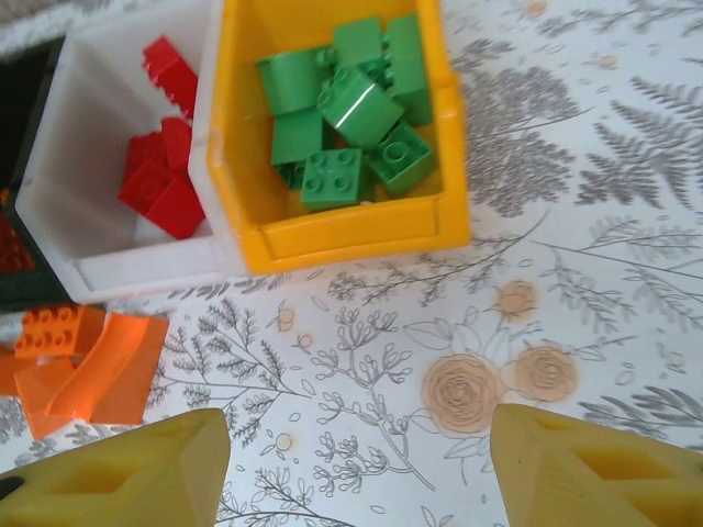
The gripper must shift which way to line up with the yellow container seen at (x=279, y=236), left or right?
Left.
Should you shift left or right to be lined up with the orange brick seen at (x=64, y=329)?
Left.
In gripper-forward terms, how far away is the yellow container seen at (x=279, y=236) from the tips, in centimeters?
About 14.0 cm.
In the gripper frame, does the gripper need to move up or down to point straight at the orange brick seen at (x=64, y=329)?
Down.
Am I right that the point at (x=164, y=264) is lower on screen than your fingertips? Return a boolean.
False.
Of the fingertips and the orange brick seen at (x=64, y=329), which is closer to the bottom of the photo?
The fingertips.
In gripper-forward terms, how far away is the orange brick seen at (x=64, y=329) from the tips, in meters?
About 0.161 m.
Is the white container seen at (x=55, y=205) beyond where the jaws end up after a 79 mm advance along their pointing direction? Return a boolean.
True
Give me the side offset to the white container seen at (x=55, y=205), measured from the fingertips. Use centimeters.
17.5 cm to the left.
